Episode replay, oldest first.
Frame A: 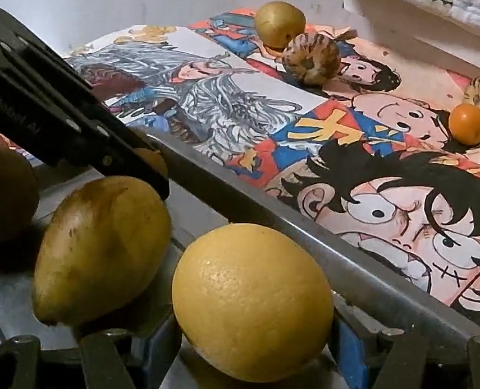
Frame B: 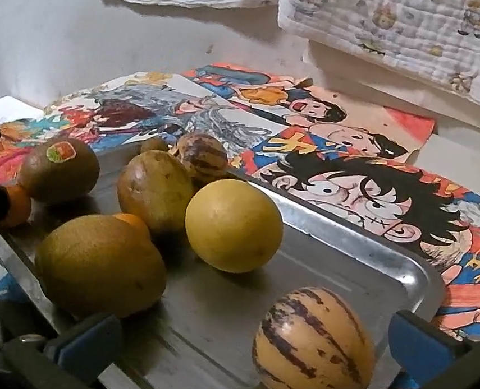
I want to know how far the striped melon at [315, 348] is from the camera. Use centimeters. Approximately 15.0 cm.
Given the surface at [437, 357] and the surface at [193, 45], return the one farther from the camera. The surface at [193, 45].
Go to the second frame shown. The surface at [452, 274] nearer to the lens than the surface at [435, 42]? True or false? true
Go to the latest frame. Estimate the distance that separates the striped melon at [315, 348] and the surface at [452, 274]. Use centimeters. About 16.7 cm apart.
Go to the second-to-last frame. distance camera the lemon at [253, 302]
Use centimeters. 11.7 cm or so.
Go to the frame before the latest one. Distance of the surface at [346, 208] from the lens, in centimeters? Somewhere near 24.4 cm.
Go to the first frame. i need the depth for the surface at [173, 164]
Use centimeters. Roughly 26.5 cm from the viewpoint.
